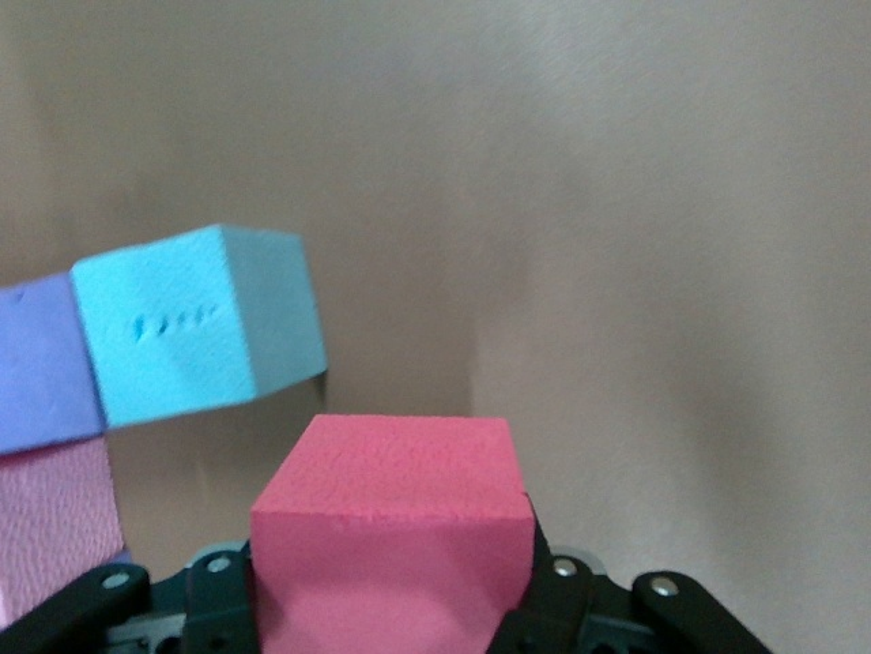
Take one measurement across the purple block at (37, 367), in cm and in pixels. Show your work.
Real size ≈ 5.8 cm
Edges: (21, 285), (53, 443)
Size in pixels = √((53 - 21)² + (443 - 285)²) = 161 px
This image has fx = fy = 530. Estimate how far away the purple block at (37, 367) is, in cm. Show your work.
Distance = focal length · real size / size in pixels = 530 · 5.8 / 161 = 19.1 cm
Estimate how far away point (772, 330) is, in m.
0.20
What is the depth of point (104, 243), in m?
0.24
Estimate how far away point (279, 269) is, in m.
0.20
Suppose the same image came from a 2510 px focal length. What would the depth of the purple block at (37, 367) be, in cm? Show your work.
Distance = focal length · real size / size in pixels = 2510 · 5.8 / 161 = 90.4 cm
